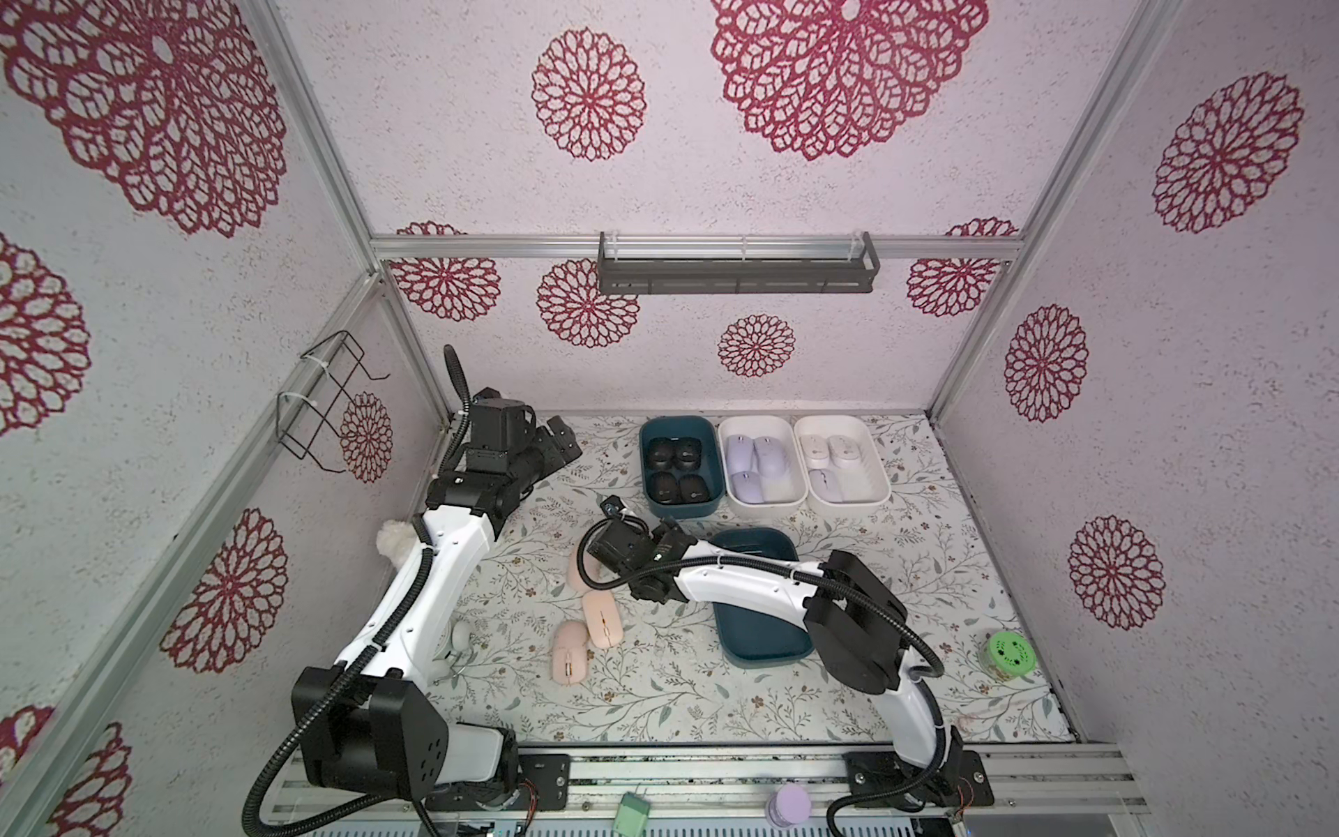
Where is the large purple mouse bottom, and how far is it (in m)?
(773, 454), 1.121 m
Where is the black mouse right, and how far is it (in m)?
(657, 451), 1.130 m
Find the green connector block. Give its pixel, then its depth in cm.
(633, 810), 71.1 cm
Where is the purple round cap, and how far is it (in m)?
(788, 805), 0.658 m
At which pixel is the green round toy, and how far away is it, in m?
(1008, 654), 0.830 m
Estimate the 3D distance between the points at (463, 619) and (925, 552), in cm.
86.9
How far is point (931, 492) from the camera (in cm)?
109.5
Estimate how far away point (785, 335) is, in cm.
113.2
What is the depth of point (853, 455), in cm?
112.4
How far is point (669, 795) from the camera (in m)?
0.749
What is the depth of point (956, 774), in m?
0.652
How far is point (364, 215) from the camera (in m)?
0.908
